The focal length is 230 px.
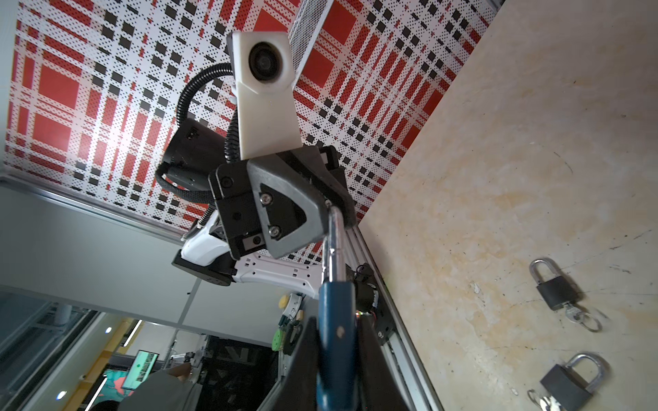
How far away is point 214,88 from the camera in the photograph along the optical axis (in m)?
0.610

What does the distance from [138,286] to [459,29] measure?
1296mm

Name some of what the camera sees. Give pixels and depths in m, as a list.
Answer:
- silver bar [334,245]: 0.093 m

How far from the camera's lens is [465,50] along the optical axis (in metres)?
0.681

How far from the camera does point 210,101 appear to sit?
0.620 metres

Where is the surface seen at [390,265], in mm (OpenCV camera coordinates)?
(142, 152, 577)

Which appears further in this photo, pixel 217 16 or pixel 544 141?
pixel 217 16

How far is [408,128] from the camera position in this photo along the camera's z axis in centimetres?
74.7

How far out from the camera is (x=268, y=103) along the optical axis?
6.45 inches

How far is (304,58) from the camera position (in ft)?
1.915

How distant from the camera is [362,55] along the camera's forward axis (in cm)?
63.9

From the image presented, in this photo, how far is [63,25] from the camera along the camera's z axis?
1.663 ft

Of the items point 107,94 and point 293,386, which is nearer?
point 293,386

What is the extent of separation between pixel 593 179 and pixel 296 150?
393mm

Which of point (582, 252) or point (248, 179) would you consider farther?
point (582, 252)

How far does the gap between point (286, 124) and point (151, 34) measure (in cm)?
62.0

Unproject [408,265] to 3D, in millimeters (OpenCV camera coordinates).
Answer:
(170, 138, 524)

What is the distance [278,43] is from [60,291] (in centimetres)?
113.6
